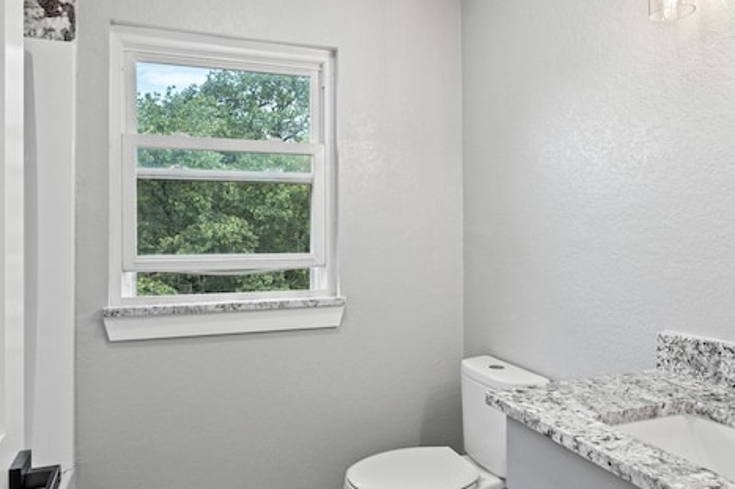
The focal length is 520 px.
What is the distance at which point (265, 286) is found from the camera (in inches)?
86.8

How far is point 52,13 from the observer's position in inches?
70.9

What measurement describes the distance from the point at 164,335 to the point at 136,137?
0.77 meters

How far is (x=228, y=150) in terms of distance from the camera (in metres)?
2.13

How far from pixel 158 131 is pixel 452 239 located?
4.42 ft

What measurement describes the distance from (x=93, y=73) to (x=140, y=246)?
0.66 meters

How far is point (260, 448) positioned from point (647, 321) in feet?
4.91

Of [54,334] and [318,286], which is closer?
[54,334]

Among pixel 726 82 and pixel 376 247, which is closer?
pixel 726 82

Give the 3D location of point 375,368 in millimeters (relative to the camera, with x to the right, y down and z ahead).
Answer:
(32, 543, 2273)

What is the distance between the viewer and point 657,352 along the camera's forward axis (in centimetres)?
144

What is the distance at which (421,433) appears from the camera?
7.65ft

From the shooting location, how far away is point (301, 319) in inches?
84.7

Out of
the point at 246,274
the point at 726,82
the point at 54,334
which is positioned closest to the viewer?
the point at 726,82

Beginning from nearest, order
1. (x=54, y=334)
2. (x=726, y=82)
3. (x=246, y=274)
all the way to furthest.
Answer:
(x=726, y=82), (x=54, y=334), (x=246, y=274)

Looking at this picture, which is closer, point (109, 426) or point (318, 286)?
point (109, 426)

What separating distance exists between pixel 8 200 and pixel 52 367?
1396mm

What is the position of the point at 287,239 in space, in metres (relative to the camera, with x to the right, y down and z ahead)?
(-0.35, -0.02, 2.25)

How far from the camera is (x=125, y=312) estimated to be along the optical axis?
189cm

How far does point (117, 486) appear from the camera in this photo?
1901 millimetres

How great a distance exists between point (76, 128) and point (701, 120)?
198cm

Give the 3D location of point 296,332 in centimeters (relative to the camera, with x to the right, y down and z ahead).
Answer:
(-30, 37, 216)

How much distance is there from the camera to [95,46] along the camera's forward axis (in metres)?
1.88
